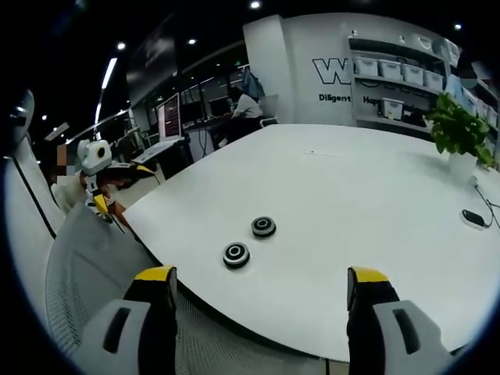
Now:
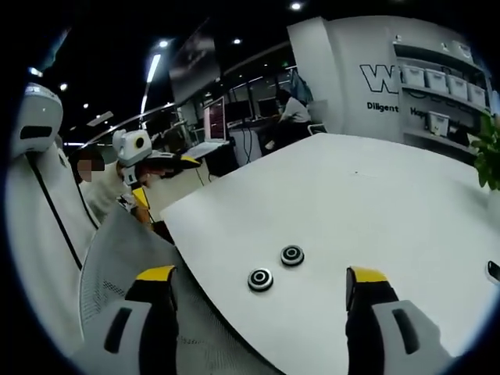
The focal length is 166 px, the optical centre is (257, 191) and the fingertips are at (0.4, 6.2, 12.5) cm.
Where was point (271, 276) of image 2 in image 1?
[246, 249]
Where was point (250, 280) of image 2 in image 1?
[225, 255]
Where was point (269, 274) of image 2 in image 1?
[244, 248]
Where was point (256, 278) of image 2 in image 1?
[231, 253]
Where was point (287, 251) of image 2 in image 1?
[258, 223]
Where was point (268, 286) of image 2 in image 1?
[244, 260]
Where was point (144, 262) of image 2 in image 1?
[111, 260]
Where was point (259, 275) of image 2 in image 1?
[234, 249]
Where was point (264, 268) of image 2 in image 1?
[238, 242]
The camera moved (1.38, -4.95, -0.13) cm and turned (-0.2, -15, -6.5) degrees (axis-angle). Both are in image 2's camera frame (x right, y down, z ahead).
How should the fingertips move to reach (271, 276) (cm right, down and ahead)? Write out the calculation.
Match in image 1: (246, 249)
Lens distortion: too large to triangulate
Estimated depth ≈ 24.9 cm
Right of the camera ≈ 2.3 cm
Down from the camera ≈ 14.0 cm
Offset = (right, down, depth) − fingertips = (2.3, 14.0, 24.9) − (0.4, 6.2, 12.5) = (1.9, 7.8, 12.4) cm
Is that point where the fingertips would close? no
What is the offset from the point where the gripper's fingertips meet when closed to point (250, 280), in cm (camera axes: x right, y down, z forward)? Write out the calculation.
Match in image 1: (225, 255)
Lens distortion: too large to triangulate
Estimated depth ≈ 25.2 cm
Right of the camera ≈ -1.2 cm
Down from the camera ≈ 14.9 cm
Offset = (right, down, depth) − fingertips = (-1.2, 14.9, 25.2) − (0.4, 6.2, 12.5) = (-1.6, 8.7, 12.7) cm
Is that point where the fingertips would close? no
